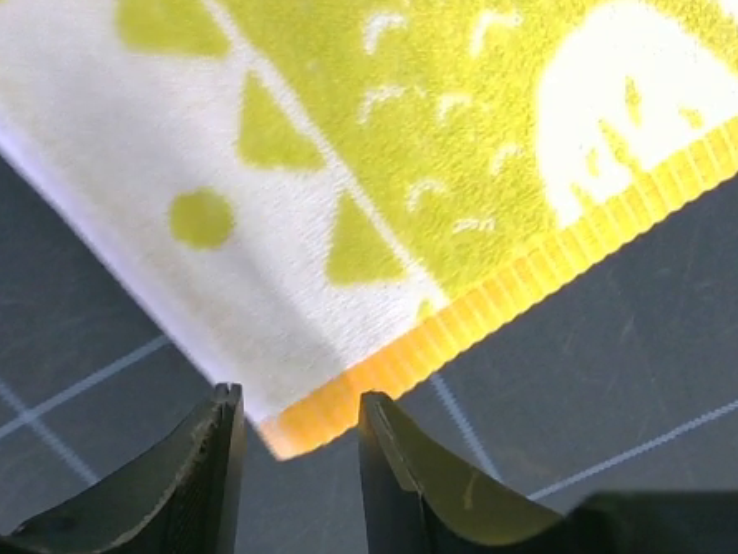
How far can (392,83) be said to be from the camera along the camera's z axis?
5.61 inches

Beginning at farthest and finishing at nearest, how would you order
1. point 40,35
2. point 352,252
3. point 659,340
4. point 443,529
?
1. point 659,340
2. point 352,252
3. point 40,35
4. point 443,529

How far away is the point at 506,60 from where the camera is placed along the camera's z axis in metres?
0.144

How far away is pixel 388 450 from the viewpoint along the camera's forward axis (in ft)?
0.334

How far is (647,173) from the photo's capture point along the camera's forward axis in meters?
0.157

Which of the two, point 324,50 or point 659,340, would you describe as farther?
point 659,340

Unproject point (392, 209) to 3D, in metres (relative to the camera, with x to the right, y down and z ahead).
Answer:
(0.005, -0.015, 0.153)

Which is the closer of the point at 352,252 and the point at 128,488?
the point at 128,488

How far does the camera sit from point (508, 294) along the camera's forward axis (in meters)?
0.163

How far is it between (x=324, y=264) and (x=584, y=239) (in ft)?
0.205

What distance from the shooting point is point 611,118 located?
5.95 inches

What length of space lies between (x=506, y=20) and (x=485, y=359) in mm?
88

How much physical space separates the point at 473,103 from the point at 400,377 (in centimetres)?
6.8

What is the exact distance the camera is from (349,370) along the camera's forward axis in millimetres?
166

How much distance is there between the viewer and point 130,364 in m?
0.172

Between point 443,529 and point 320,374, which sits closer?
point 443,529

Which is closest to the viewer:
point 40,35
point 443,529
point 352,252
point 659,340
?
point 443,529

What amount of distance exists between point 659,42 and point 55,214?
14.1cm

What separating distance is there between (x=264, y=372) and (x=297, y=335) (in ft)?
0.045

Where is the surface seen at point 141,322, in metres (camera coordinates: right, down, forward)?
(-0.060, 0.012, 0.167)

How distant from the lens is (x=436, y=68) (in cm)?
14.3

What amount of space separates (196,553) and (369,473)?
0.143 feet

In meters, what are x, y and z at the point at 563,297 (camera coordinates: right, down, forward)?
(0.052, 0.006, 0.179)
